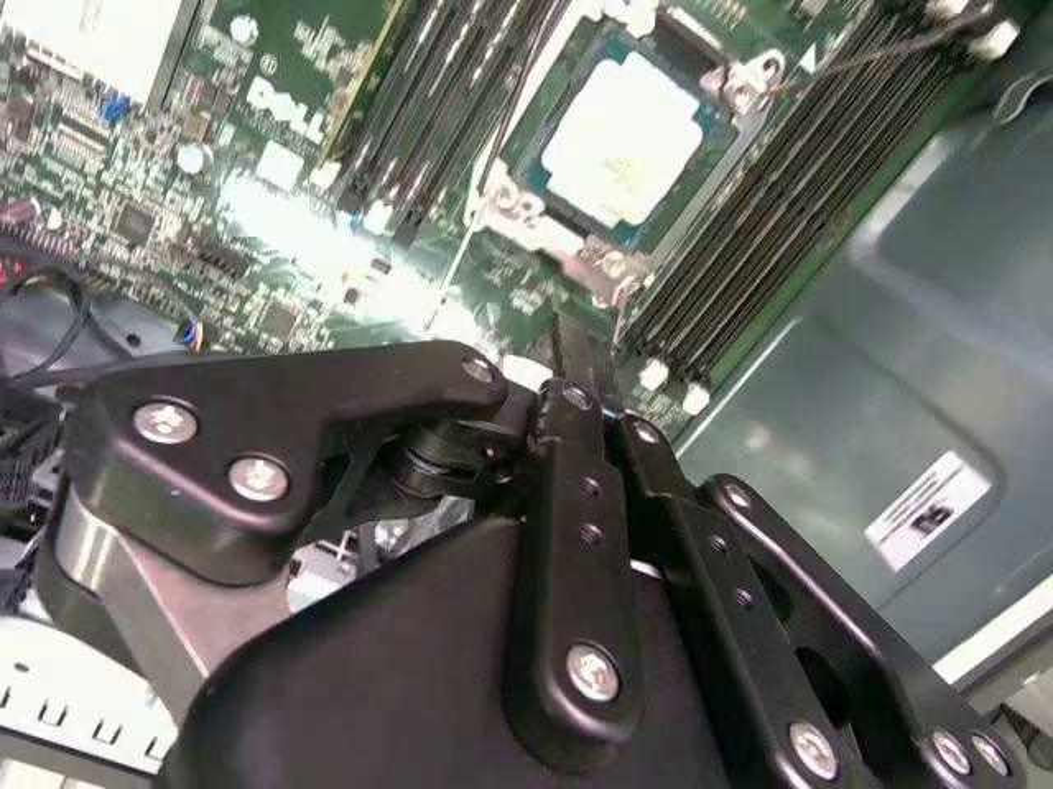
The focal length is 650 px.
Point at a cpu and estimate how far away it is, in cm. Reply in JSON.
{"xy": [622, 140], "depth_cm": 21.6}
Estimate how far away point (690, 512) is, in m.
0.10
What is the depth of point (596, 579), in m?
0.07
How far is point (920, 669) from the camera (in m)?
0.09
